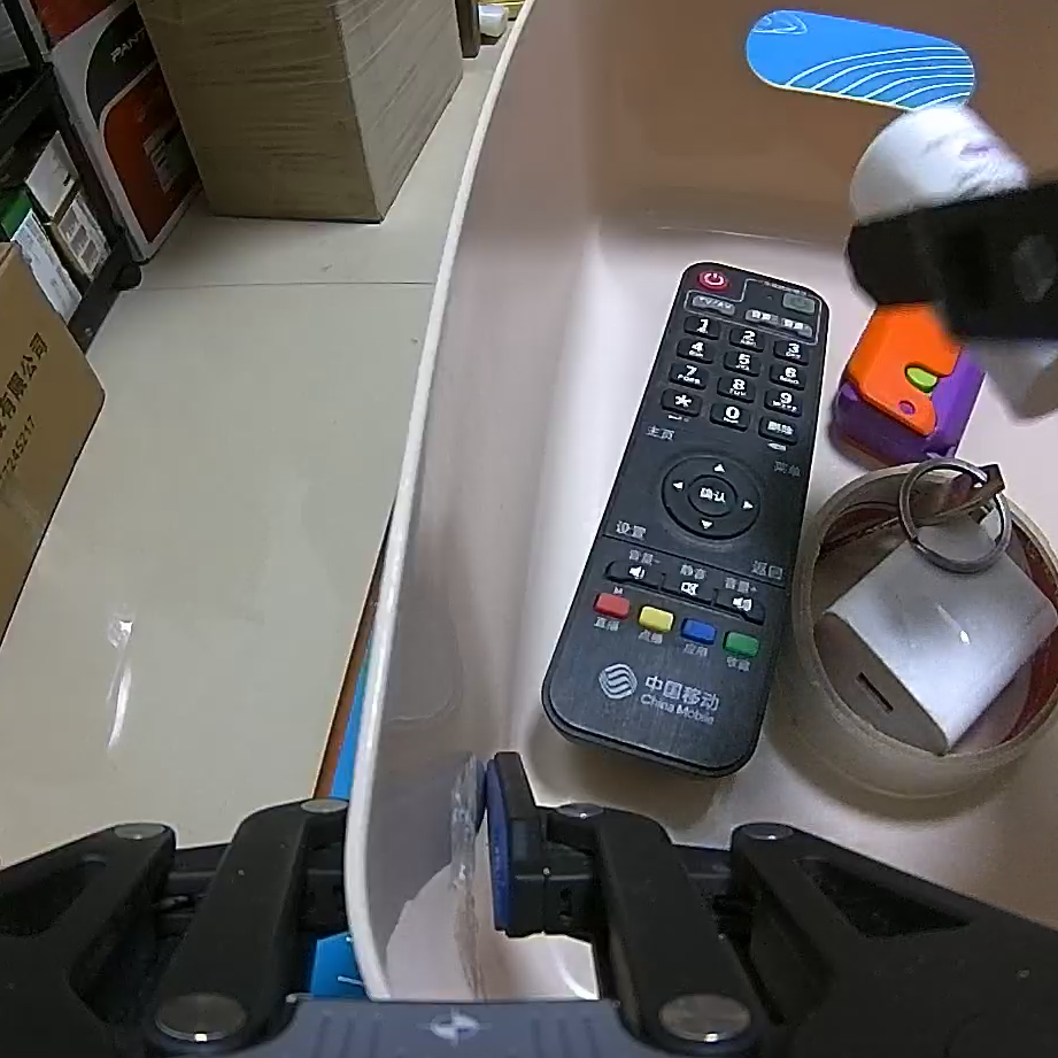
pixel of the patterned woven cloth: No patterned woven cloth in view.
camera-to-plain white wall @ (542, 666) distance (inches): Not visible.
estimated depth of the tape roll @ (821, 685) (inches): 7.2
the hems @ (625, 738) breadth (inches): Hems not found.
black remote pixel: (697, 526)
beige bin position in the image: (470, 249)
